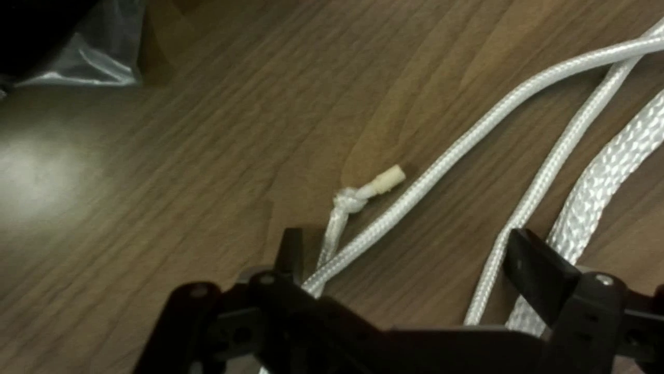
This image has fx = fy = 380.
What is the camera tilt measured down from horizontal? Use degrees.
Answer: 81 deg.
